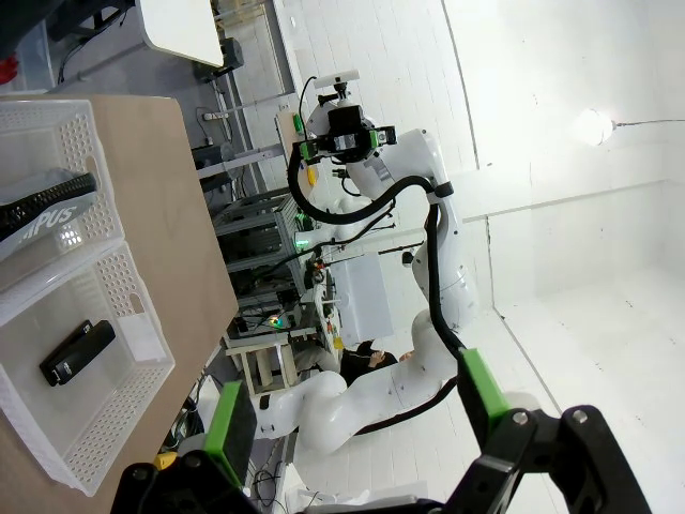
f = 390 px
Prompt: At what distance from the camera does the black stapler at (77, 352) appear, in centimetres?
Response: About 39.0 cm

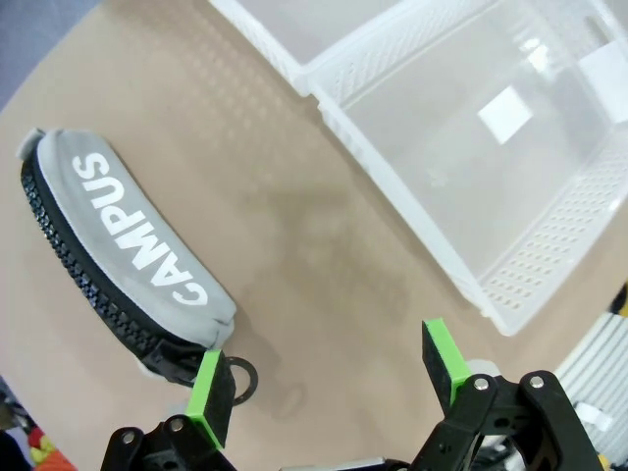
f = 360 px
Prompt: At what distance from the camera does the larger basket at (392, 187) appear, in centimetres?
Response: About 20.5 cm

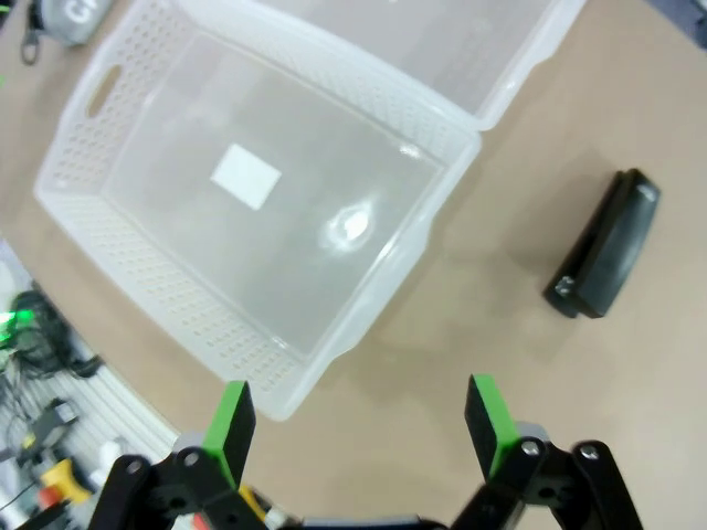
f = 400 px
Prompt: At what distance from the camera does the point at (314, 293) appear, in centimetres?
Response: About 30.5 cm

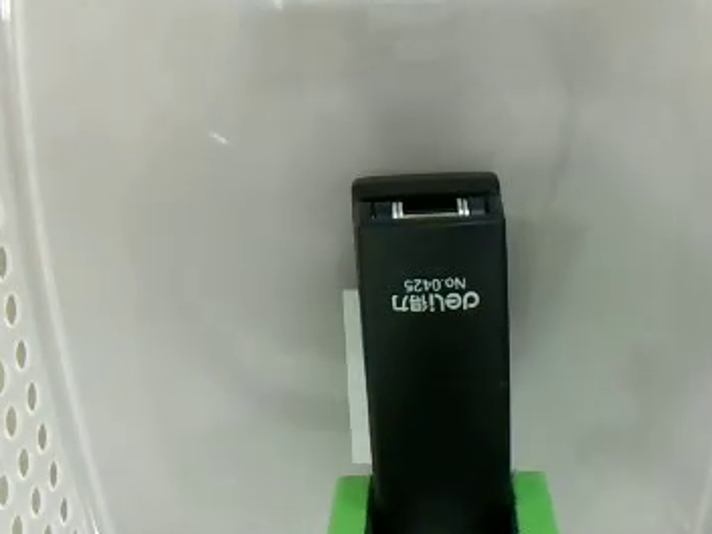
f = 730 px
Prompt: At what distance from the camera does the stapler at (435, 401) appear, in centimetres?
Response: About 12.9 cm

